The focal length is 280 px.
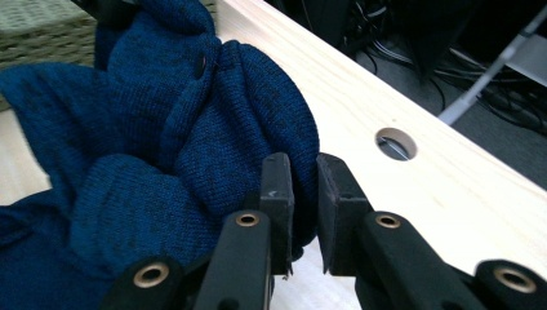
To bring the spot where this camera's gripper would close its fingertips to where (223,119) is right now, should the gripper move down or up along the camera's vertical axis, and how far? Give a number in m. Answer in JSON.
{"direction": "up", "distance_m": 0.020}

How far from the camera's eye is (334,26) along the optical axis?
4.527 feet

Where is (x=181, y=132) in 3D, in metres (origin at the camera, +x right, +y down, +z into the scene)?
(-0.035, -0.008, 0.106)

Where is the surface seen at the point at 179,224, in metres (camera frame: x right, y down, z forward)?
(-0.032, 0.024, 0.098)

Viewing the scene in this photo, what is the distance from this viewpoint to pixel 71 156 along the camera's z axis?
11.9 centimetres

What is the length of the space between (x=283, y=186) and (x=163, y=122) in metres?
0.070

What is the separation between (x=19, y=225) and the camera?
0.203m

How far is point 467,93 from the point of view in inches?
66.23

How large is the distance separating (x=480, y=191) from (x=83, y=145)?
0.365 meters

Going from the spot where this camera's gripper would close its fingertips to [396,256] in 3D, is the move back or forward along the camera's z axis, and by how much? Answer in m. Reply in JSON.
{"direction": "back", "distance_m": 0.058}

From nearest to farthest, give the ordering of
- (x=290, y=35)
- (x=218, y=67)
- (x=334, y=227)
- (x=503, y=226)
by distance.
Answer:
(x=334, y=227) < (x=218, y=67) < (x=503, y=226) < (x=290, y=35)

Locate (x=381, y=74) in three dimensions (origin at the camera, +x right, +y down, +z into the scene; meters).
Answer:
(0.724, -0.538, 1.870)

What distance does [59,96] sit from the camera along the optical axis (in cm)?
11.9

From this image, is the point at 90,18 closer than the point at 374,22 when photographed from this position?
Yes

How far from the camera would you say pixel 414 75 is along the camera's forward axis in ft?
6.229

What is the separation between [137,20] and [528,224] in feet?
1.282

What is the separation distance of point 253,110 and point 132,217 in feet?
0.192

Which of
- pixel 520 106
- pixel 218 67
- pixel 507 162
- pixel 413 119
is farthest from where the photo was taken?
pixel 520 106

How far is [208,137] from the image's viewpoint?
0.103 meters

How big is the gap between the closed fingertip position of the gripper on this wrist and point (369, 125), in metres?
0.259

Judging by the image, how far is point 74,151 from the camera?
120 mm

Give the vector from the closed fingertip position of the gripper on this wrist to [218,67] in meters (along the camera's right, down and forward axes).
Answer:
(-0.033, -0.045, 0.010)

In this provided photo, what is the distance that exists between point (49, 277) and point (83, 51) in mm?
236

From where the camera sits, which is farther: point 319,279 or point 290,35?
point 290,35

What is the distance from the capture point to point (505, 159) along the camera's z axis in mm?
1532

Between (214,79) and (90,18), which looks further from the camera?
(90,18)

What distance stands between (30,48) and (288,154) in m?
0.318
